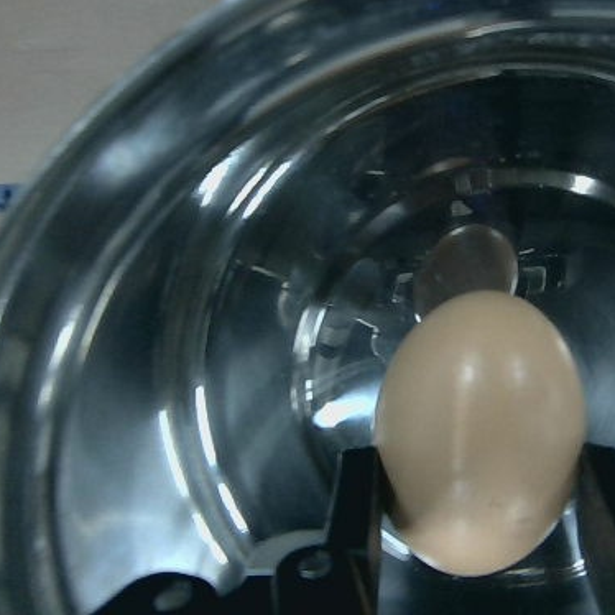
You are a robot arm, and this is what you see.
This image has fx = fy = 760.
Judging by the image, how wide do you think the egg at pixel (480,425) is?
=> 4.1 cm or so.
